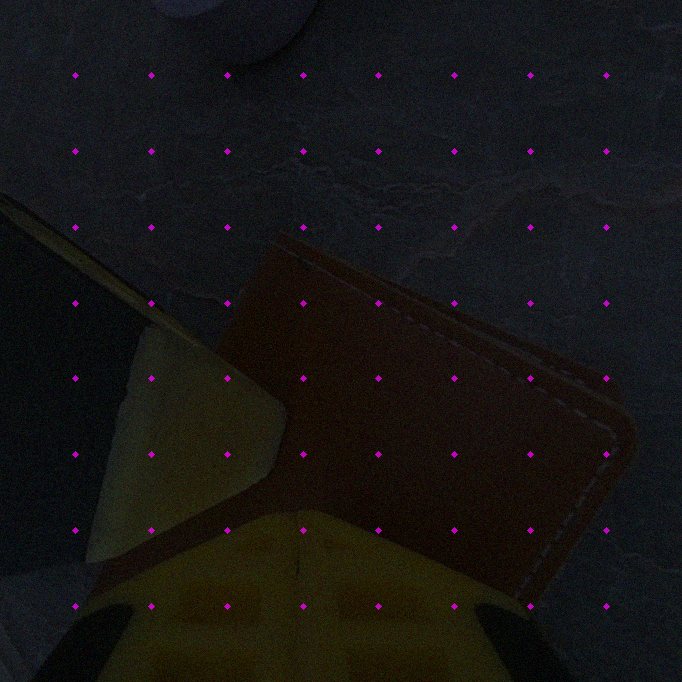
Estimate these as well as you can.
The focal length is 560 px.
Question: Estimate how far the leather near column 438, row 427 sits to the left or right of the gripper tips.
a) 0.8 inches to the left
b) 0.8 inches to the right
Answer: b

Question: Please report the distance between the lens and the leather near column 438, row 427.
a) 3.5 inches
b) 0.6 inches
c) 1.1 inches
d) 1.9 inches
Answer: a

